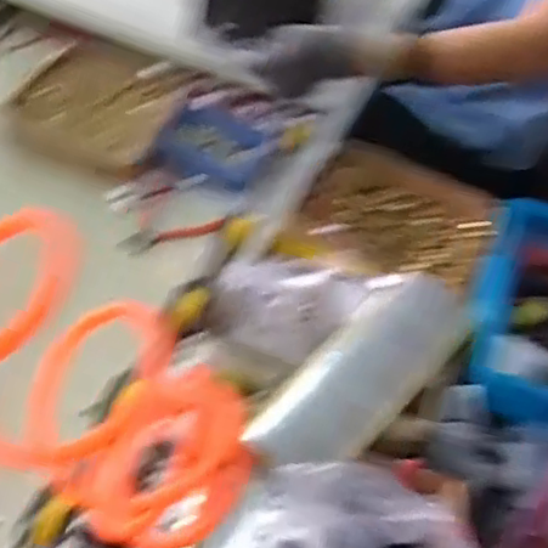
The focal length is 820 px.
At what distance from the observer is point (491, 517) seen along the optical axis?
2.387 feet

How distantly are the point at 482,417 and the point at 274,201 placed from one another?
367mm

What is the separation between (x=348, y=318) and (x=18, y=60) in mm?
648

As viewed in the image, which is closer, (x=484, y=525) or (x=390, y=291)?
(x=484, y=525)

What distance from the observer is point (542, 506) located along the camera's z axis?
0.720 meters

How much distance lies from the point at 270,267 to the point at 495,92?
63.4 cm

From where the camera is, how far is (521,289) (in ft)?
2.857

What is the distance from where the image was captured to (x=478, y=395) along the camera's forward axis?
766 mm

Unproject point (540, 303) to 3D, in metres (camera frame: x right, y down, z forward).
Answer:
(0.273, 0.032, 0.887)

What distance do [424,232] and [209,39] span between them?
465mm

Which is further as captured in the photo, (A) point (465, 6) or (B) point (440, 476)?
(A) point (465, 6)

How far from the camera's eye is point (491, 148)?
131.4 centimetres

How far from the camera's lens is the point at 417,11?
1406 mm

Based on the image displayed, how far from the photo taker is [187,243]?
39.65 inches

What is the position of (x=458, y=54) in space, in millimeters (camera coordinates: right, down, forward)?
(206, -248, 982)

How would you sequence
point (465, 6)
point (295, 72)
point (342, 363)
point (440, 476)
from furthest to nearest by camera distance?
point (465, 6) > point (295, 72) > point (342, 363) > point (440, 476)

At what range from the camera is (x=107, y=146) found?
109.5cm

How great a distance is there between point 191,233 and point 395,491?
1.575 ft

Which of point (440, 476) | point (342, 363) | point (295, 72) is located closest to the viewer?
point (440, 476)

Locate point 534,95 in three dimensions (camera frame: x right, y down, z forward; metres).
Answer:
(0.374, -0.258, 1.268)

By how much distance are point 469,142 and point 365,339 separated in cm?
62.2

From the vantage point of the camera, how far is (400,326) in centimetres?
80.8

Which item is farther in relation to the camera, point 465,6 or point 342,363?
point 465,6
